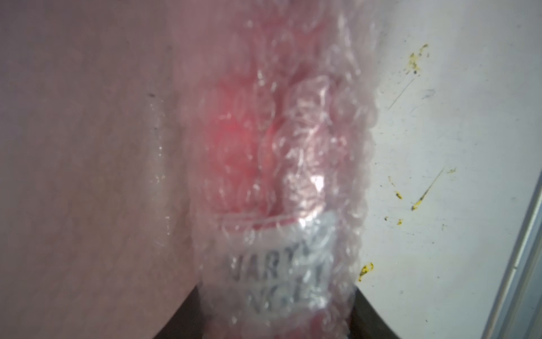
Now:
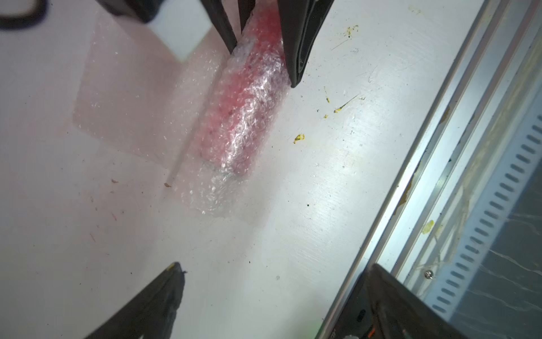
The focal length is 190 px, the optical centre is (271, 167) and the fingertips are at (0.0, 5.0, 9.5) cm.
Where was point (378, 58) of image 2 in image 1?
[471, 91]
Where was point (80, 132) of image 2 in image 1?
out of view
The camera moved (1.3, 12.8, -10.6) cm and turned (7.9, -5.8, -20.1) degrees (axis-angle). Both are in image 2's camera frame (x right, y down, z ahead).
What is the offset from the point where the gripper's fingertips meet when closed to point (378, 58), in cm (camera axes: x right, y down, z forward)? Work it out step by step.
Same point in image 1: (471, 91)
Lens distortion: small
Corrected for the turn = (471, 91) rotated by (-7.9, 5.8, 20.1) degrees = (523, 195)
Parallax in x = 523 - 378 = 145 px
Pixels from centre = 523 - 271 = 252 px
Depth = (focal length * move right - pixels from centre * move ahead) / parallax = (190 * 1.3 - 252 * (-10.6)) / 145 = (247 - (-2671.2)) / 145 = 2918.2 / 145 = 20.1 cm
Right of the camera ~ 11.3 cm
Down from the camera ~ -10.8 cm
Offset = (right, down, depth) - fingertips = (11.3, -10.8, 20.1) - (0.0, 5.0, 9.5) = (11.3, -15.8, 10.6) cm
If I closed now, would that point be between the fingertips? no
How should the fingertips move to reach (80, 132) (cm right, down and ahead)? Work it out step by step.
Same point in image 1: out of view, so can't triangulate
Depth by eye ~ 21.6 cm
Right of the camera ~ -21.8 cm
Down from the camera ~ -3.7 cm
Offset = (right, down, depth) - fingertips = (-21.8, -3.7, 21.6) - (0.0, 5.0, 9.5) = (-21.8, -8.7, 12.1) cm
If I closed now, would that point be between the fingertips? no
